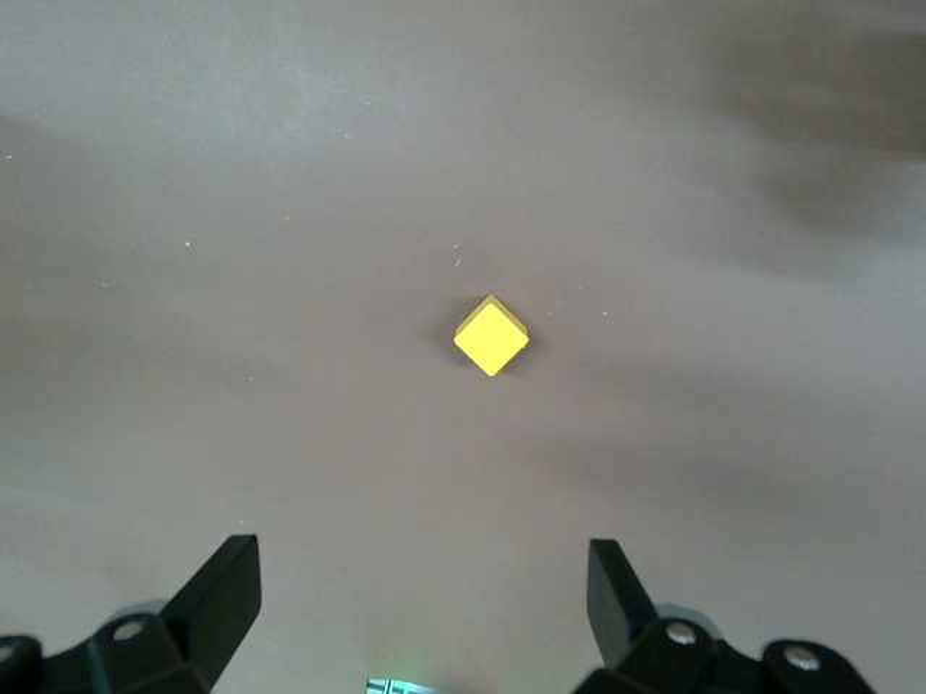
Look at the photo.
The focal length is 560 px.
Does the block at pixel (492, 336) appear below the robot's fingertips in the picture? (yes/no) No
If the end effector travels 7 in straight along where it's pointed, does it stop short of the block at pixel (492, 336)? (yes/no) Yes
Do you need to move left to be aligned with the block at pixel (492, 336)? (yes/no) No
